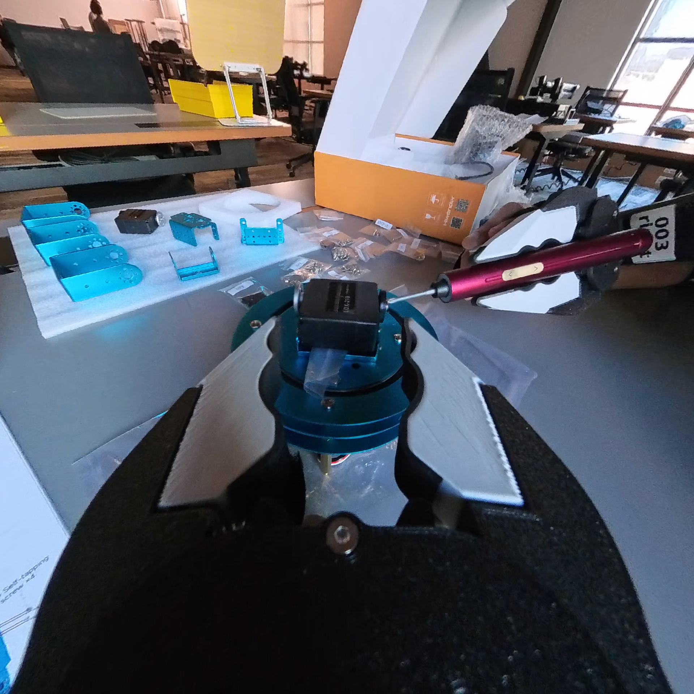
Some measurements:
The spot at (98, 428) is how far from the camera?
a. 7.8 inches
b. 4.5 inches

a

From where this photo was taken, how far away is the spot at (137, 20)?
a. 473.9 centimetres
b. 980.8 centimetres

a

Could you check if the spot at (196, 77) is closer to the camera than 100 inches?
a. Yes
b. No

b

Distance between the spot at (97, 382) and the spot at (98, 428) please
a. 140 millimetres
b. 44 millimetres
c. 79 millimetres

b

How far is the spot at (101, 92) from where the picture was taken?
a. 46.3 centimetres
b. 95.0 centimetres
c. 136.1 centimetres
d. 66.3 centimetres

c

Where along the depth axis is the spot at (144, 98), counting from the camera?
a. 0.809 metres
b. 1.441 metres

b

